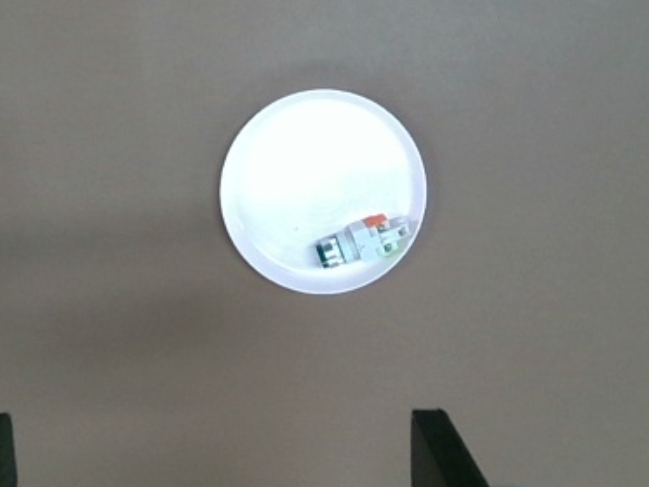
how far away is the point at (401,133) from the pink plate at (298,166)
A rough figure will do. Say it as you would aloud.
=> ninety-six millimetres
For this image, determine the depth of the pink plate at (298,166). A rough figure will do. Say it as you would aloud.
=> six hundred twelve millimetres
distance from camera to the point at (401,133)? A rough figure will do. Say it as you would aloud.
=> six hundred five millimetres
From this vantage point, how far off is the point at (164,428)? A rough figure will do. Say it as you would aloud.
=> six hundred fifty-seven millimetres
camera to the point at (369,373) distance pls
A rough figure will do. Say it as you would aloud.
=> six hundred sixty millimetres
